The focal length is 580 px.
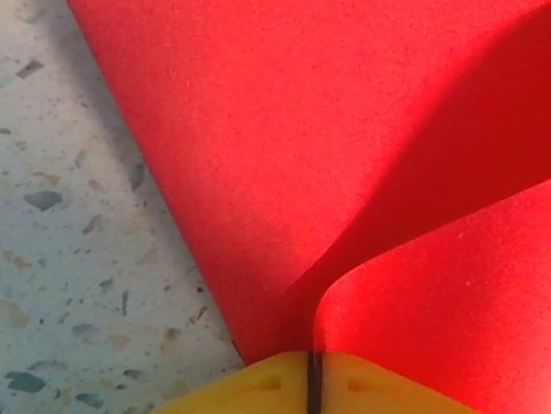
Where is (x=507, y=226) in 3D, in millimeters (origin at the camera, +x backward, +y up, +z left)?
(-97, -3, -40)

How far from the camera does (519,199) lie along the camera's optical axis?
0.320 feet

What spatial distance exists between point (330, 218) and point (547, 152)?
43mm

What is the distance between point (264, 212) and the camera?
8.7 cm

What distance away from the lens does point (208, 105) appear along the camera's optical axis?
0.265 feet

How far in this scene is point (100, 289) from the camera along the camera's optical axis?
0.085 meters

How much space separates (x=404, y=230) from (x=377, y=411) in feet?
0.106

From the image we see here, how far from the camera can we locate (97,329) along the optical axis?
86 mm

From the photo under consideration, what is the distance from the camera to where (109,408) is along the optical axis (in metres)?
0.089

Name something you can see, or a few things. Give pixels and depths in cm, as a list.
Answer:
- paper [280, 43]: 8.2 cm

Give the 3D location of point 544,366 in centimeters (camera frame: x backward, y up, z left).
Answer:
(-10.2, -2.9, -4.8)

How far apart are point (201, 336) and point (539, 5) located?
0.079 metres

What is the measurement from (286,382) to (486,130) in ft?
0.175

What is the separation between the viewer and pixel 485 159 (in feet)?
0.318

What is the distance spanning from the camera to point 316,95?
0.085 metres
